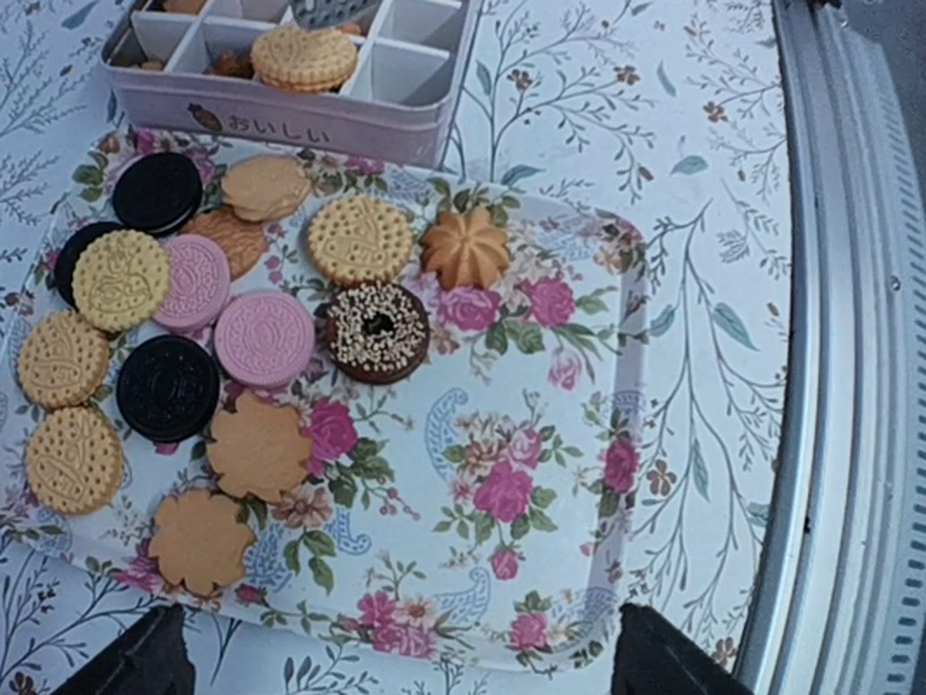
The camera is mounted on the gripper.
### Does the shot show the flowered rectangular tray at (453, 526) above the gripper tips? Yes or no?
Yes.

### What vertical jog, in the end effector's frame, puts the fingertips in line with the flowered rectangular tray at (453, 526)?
It's 8.3 cm down in the gripper's frame.

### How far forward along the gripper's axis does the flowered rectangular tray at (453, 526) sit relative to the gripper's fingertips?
Estimated 12.0 cm.

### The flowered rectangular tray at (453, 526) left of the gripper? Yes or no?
No.

